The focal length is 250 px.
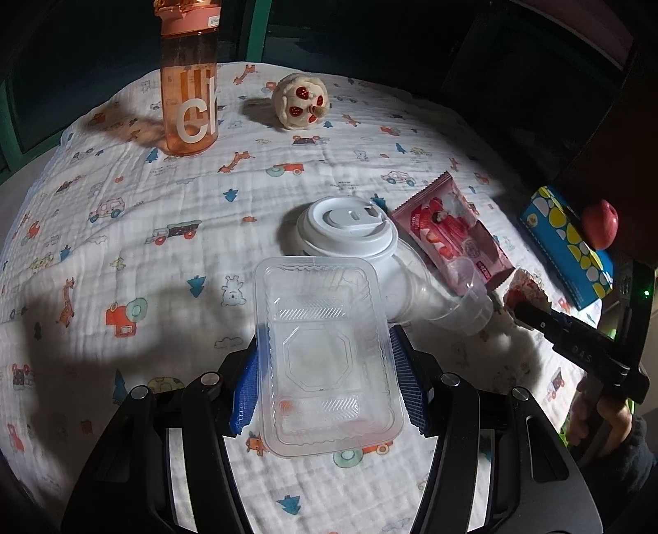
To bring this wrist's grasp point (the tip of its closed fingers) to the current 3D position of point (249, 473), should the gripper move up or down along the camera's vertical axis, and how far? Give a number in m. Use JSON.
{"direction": "down", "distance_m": 0.103}

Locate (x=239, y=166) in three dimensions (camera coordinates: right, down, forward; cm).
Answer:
(-10.8, -11.7, 26.9)

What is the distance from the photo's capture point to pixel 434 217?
0.759 ft

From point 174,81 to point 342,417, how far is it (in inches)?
13.08

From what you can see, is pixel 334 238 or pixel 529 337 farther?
pixel 529 337

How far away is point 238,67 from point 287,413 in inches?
20.85

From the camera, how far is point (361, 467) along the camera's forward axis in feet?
0.447

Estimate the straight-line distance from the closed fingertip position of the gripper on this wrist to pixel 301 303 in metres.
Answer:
0.021

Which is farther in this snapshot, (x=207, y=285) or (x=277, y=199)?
(x=277, y=199)

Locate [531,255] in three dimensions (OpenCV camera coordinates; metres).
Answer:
(0.329, -0.017, 0.322)

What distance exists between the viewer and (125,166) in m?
0.230

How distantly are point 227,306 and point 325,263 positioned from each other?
9.3 centimetres

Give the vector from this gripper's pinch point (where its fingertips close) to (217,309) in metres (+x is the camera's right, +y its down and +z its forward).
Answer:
(-0.087, -0.001, 0.048)

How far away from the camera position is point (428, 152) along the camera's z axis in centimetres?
40.4

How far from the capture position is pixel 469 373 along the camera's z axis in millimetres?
195

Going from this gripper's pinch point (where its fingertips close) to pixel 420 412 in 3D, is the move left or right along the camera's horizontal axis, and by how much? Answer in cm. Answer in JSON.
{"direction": "right", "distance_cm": 2.9}

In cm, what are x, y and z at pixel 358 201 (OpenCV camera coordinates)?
(2.7, -6.2, 24.1)

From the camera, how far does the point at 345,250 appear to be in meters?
0.200

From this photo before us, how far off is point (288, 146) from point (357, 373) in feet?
0.968

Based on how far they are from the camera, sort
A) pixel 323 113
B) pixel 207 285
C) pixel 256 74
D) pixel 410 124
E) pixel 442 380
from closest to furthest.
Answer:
pixel 442 380 → pixel 207 285 → pixel 323 113 → pixel 256 74 → pixel 410 124

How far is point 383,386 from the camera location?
0.117 m

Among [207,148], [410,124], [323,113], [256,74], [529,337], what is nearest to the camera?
[529,337]

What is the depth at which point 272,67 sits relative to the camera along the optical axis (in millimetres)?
380

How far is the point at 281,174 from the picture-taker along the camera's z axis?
27.2 cm

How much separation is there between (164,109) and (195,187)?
4.48 inches

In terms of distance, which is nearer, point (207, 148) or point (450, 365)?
point (450, 365)

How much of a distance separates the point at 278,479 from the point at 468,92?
98.2 cm
